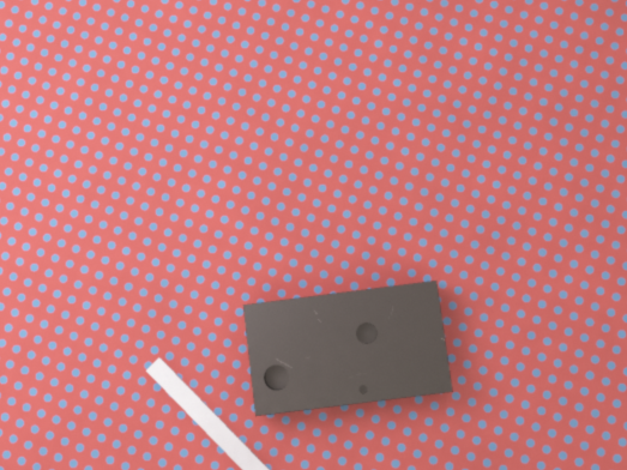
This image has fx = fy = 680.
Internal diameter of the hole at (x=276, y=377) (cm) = 1.8
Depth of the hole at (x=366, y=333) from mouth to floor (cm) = 0.6
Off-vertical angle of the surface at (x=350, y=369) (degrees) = 90
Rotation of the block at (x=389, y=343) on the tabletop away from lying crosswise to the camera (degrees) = 7
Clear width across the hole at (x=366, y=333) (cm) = 1.5
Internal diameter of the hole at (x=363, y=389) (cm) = 0.6
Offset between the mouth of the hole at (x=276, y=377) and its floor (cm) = 0.9
